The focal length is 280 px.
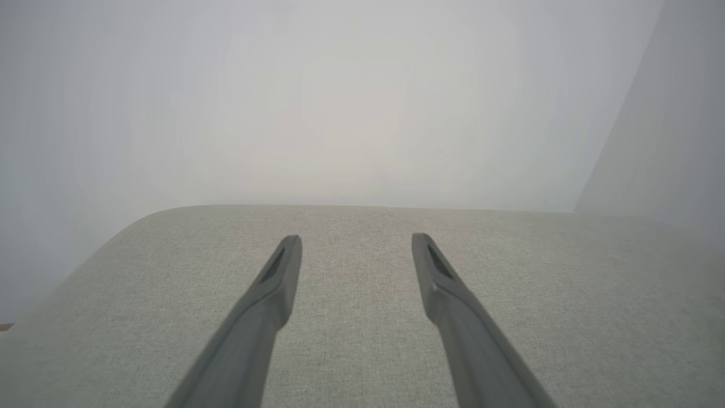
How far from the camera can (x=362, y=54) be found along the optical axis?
0.54m

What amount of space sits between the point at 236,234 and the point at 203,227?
0.07 metres

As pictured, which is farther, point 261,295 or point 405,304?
point 405,304

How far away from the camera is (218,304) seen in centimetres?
27.9

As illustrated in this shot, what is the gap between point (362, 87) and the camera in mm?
567

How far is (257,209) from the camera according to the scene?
1.568 ft

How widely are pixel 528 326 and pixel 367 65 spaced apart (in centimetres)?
52.0

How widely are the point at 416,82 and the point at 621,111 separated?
535mm

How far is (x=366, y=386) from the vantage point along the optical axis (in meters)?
0.22

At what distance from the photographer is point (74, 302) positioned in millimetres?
284

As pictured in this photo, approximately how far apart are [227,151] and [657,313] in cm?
75.1

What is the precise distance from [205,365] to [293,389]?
18.8 centimetres

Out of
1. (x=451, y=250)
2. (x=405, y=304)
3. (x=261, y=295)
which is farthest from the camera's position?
(x=451, y=250)

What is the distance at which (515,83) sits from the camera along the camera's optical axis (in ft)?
1.95

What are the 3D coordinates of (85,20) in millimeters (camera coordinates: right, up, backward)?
(-495, 347, -454)

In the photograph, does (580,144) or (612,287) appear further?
(580,144)

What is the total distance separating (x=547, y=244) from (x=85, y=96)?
88.3cm

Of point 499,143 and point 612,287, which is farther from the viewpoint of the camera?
point 499,143

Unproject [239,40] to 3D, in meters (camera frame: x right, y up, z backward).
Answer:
(-0.229, 0.325, -0.502)

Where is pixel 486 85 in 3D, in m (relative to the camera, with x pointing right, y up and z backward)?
(0.268, 0.281, -0.591)

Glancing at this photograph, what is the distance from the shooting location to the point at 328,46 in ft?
1.71

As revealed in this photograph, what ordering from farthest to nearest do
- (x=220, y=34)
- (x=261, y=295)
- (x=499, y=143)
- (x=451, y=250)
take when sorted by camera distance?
(x=499, y=143), (x=220, y=34), (x=451, y=250), (x=261, y=295)

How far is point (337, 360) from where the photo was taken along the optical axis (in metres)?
0.23
